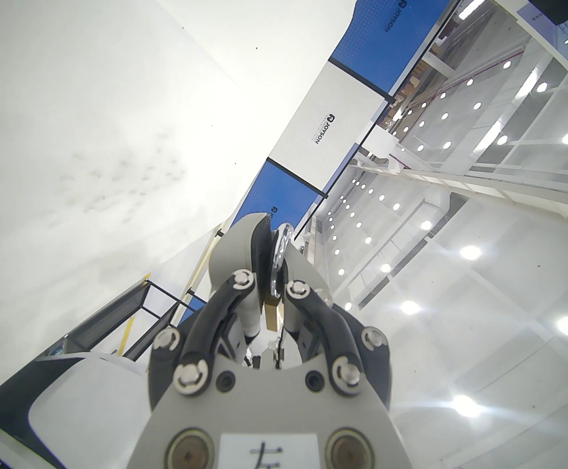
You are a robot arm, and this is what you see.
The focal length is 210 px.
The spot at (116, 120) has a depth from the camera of 0.13 m.
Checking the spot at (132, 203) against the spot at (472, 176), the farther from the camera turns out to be the spot at (472, 176).
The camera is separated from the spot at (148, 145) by 0.16 m.
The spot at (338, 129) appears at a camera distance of 2.74 m.
